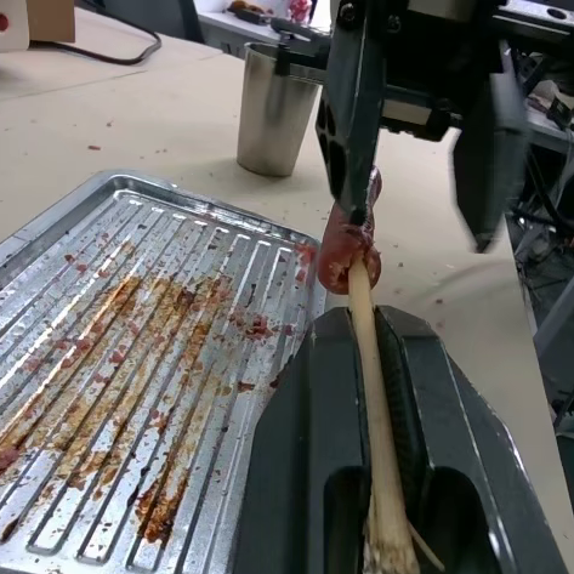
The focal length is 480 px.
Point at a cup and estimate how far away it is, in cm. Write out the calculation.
Position in the image: (278, 107)
Endpoints: (241, 107), (309, 114)
Span in pixels = sqrt((309 - 241)**2 + (114 - 107)**2) = 68 px
True span ~ 5.4 cm
Depth = focal length * true span / span in pixels = 480 * 5.4 / 68 = 38.1 cm
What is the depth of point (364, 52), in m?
0.13
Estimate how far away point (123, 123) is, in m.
0.40
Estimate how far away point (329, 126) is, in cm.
13.5
